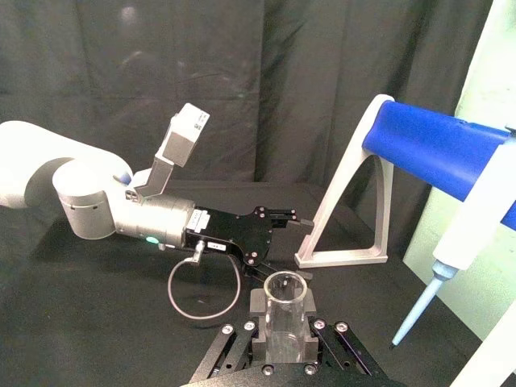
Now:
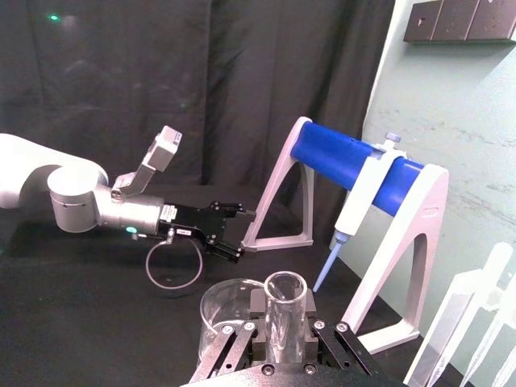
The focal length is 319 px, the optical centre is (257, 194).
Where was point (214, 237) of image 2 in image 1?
[254, 255]
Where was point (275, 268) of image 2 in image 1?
[337, 293]
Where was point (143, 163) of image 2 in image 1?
[158, 155]
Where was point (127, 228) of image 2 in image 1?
[147, 238]
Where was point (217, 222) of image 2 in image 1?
[260, 234]
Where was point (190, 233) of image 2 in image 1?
[225, 248]
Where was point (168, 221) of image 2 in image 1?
[197, 231]
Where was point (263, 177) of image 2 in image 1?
[325, 174]
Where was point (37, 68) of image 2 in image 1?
[82, 55]
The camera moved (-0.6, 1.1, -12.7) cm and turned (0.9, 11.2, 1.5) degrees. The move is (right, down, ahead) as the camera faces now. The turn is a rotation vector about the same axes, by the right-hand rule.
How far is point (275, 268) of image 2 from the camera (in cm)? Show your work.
Match in image 1: (337, 293)
Lens distortion: small
Corrected for the turn = (337, 293) rotated by (-0.9, -11.2, -1.5) degrees = (276, 294)
Disparity in y = 294 - 268 = 26 px
Pixels from centre = 294 - 194 = 100 px
Depth = (focal length * move down - pixels from centre * move ahead) / disparity = (319 * 1.1 - 100 * (-12.7)) / 26 = (350.9 - (-1270)) / 26 = 1620.9 / 26 = 62.3 cm
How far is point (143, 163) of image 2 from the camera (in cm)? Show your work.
Match in image 1: (158, 155)
Lens distortion: small
Corrected for the turn = (158, 155) rotated by (-0.9, -11.2, -1.5) degrees = (83, 161)
Disparity in x = 83 - 143 = -60 px
Pixels from centre = 83 - 257 = -174 px
Depth = (focal length * move right - pixels from centre * move ahead) / disparity = (319 * (-0.6) - (-174) * (-12.7)) / (-60) = (-191.4 - 2209.8) / (-60) = -2401.2 / (-60) = 40.0 cm
